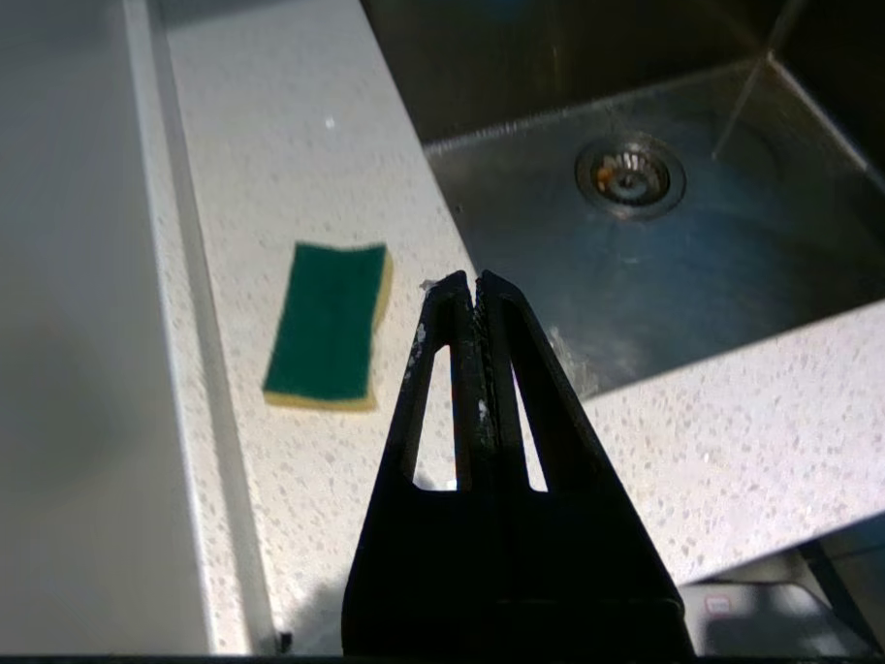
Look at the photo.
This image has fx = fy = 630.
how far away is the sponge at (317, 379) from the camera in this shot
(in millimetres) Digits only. 344
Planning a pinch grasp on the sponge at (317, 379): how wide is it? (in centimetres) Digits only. 5.4
